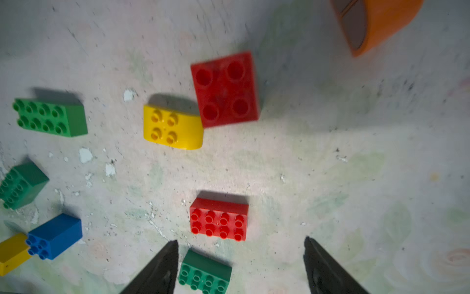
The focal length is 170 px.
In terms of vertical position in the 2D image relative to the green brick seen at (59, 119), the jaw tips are further down.
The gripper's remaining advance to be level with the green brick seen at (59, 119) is 4.3 inches.
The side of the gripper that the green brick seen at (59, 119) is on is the left.
